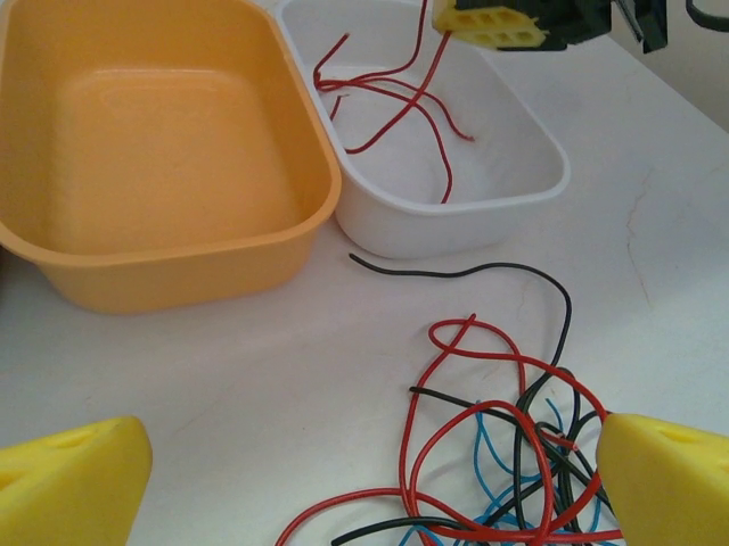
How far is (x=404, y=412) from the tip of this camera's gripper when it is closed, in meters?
0.155

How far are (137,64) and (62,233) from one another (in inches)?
6.54

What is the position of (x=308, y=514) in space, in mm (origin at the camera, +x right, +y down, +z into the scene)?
(-26, 110, 201)

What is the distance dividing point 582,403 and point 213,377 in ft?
0.702

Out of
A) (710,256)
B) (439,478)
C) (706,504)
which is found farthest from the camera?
(710,256)

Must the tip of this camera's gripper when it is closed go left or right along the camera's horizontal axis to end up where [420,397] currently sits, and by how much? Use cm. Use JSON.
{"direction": "right", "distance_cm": 2.9}

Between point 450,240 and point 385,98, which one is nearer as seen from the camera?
point 450,240

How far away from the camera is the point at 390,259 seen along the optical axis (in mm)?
300

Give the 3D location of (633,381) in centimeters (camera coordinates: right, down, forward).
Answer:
(17.4, 7.1, 28.7)

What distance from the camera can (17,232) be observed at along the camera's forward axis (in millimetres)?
201

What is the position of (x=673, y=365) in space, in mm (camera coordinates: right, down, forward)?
(210, 64, 302)

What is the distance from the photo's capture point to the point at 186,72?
0.356 metres

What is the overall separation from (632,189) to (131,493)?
45.7cm

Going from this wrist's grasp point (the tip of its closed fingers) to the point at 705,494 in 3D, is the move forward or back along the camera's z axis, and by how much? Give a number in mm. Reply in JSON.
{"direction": "back", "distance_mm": 28}

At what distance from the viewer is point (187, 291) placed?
22.7cm

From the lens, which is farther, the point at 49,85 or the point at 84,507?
the point at 49,85

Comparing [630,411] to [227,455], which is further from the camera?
[630,411]

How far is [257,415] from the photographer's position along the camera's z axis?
0.734 ft

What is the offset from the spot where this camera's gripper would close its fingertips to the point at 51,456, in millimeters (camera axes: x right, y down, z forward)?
(-54, -4, -20)

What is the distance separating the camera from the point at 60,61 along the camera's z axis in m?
0.308

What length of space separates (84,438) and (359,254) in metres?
0.225

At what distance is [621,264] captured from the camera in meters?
0.350

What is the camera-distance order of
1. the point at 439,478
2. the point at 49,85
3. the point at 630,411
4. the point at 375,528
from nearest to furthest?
the point at 375,528, the point at 439,478, the point at 630,411, the point at 49,85

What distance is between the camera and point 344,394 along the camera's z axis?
0.240m

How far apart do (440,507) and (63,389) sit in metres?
0.187

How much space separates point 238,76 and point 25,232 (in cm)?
21.5

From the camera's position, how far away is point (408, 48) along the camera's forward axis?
1.367 ft
